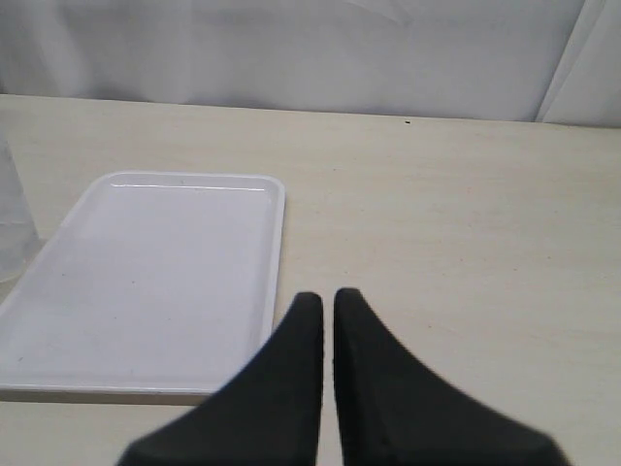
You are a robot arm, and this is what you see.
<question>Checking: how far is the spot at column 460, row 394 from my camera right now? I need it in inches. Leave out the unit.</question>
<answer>3</answer>
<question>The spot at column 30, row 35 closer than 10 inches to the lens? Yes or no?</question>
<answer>No</answer>
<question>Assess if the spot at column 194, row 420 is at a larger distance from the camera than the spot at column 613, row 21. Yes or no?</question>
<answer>No</answer>
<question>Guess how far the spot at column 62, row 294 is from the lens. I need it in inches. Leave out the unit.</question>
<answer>15</answer>
